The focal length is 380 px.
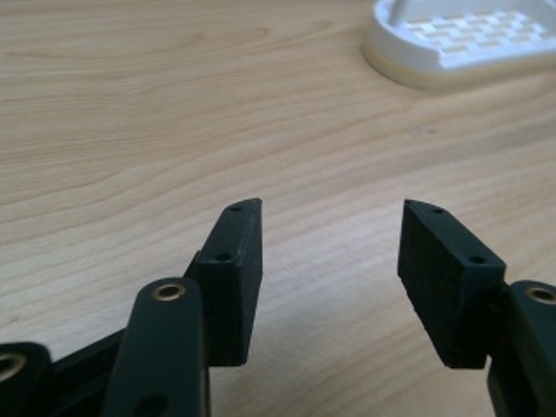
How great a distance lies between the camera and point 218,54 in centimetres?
22.1

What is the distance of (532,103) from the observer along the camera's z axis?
0.229 meters

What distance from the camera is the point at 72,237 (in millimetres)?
140

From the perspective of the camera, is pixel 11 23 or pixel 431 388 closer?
pixel 431 388

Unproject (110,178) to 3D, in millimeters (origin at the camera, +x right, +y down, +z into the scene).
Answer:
(-69, -12, 158)

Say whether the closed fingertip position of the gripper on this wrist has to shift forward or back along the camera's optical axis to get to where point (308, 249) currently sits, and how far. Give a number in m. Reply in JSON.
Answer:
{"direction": "forward", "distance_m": 0.035}

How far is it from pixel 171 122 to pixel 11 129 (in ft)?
0.219

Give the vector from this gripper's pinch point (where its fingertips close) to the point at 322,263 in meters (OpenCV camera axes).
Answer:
(0.002, 0.013, 0.032)

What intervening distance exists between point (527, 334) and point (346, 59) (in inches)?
8.27

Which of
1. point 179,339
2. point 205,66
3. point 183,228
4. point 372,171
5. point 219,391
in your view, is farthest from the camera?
point 205,66

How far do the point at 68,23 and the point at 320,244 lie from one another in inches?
7.77

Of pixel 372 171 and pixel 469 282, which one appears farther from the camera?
pixel 372 171

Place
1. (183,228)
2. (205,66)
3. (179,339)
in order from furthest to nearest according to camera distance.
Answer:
1. (205,66)
2. (183,228)
3. (179,339)

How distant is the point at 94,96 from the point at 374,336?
0.549 feet

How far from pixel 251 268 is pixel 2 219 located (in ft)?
0.363

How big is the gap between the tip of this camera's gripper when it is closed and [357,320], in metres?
0.039

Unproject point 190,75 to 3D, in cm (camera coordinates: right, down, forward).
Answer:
(-4.7, -7.2, 20.6)

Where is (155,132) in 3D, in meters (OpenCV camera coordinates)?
(-0.056, -0.035, 0.176)

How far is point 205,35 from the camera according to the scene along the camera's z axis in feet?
0.759

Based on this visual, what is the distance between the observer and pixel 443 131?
20.2cm

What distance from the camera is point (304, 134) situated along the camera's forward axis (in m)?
0.187

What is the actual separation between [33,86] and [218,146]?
0.316 ft

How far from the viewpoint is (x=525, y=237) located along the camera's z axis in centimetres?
16.3

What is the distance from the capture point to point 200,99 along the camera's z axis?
0.637 ft

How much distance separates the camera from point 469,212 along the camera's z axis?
0.552 ft

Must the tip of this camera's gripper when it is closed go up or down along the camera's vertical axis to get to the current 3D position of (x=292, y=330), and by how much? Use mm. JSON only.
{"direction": "down", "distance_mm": 34}
